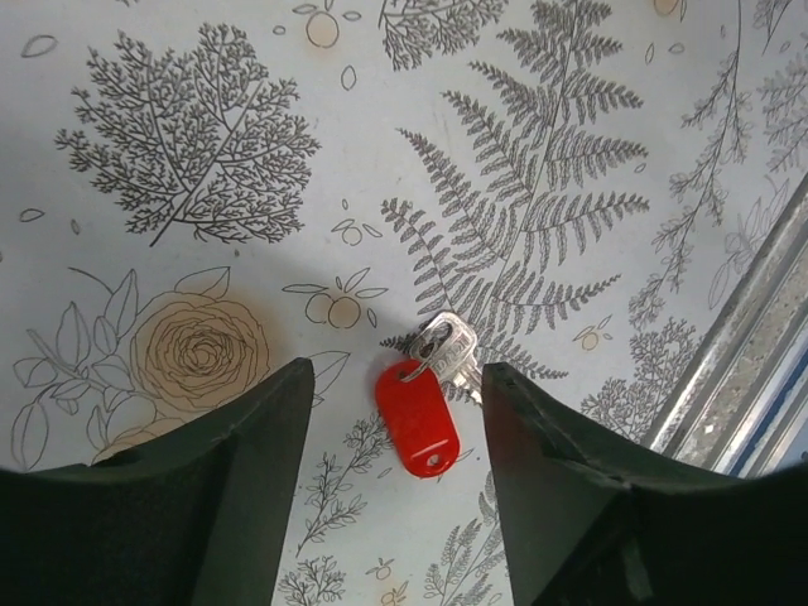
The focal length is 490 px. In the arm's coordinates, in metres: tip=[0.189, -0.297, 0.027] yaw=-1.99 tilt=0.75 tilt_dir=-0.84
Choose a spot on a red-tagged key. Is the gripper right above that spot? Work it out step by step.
Red-tagged key: pixel (419, 418)
Where the gripper would land: (379, 357)
Gap right in the image ≈ 0.013 m
Gap up in the image ≈ -0.023 m
Image right, in the arm's axes = (cos(yaw), sin(yaw)) = (cos(-1.99), sin(-1.99)) = (-0.407, -0.913)
Image up, in the arm's axes = (-sin(yaw), cos(yaw)) = (0.913, -0.407)
Move = gap right × image right + gap up × image up = 0.013 × (-0.407, -0.913) + (-0.023) × (0.913, -0.407) = (-0.026, -0.003) m
Goal = tip + move = (0.189, -0.297) + (-0.026, -0.003) = (0.163, -0.300) m
Distance to move = √((-0.026)² + (-0.003)²) = 0.026 m
Lined up (within 0.02 m)? 0.026 ≥ 0.02, so no
